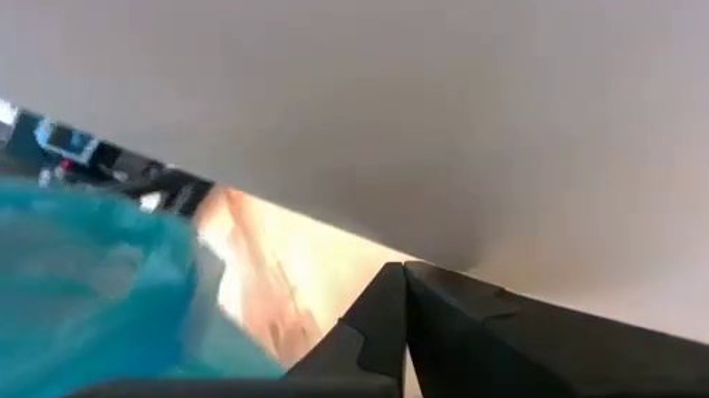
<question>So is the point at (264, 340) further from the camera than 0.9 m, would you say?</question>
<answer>no</answer>
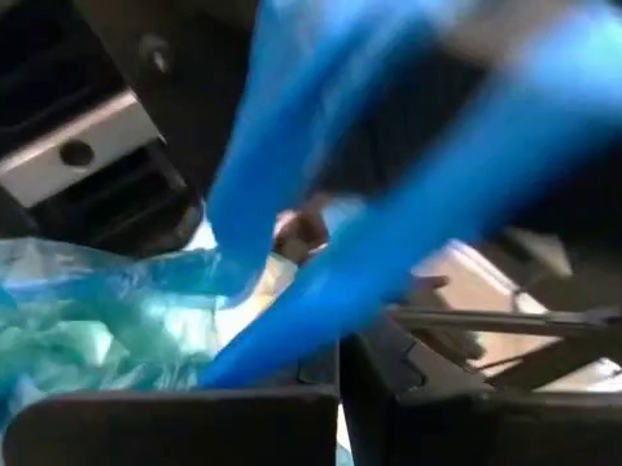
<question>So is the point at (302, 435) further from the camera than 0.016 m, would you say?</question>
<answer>yes</answer>
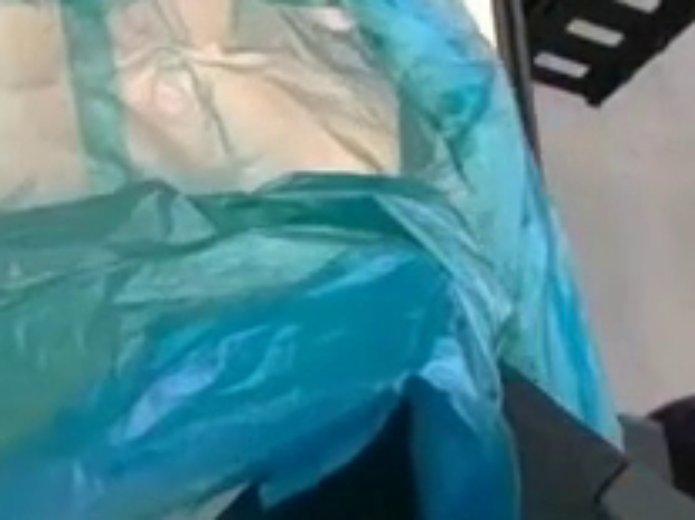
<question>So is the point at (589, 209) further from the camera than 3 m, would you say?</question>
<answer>no</answer>
